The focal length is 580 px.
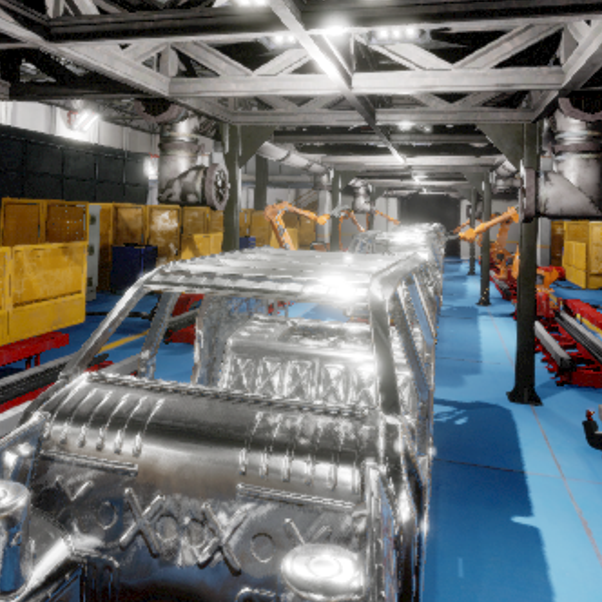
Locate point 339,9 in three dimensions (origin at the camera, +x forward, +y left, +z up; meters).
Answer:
(3.54, -0.26, 1.91)

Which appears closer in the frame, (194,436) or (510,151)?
(194,436)

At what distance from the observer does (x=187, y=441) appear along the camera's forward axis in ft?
8.35

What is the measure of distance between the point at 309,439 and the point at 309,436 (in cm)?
2

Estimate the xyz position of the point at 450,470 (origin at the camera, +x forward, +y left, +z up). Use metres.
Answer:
(5.45, -1.28, -1.40)

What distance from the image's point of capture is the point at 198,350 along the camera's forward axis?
476 centimetres

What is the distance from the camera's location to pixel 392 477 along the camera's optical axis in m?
2.36

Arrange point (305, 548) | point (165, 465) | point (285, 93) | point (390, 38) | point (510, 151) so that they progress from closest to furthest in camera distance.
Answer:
point (305, 548) < point (165, 465) < point (390, 38) < point (285, 93) < point (510, 151)

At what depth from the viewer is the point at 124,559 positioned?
8.45 ft

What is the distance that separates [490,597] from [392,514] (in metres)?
1.88

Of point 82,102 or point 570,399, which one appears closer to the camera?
point 570,399

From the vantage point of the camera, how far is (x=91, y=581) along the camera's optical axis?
260 centimetres

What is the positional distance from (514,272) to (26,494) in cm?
1179

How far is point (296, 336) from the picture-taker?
18.9 feet

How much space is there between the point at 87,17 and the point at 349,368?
3.42m

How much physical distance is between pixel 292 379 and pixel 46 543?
8.72 ft

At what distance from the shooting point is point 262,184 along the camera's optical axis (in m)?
23.9

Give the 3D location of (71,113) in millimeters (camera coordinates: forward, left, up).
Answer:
(34267, 14414, 11779)

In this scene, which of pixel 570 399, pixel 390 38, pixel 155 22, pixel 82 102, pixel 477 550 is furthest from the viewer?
pixel 82 102

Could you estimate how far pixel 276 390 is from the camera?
16.4ft

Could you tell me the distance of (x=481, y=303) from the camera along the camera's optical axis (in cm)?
1515

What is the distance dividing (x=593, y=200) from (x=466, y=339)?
5.27m

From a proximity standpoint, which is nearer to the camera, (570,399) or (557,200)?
(557,200)
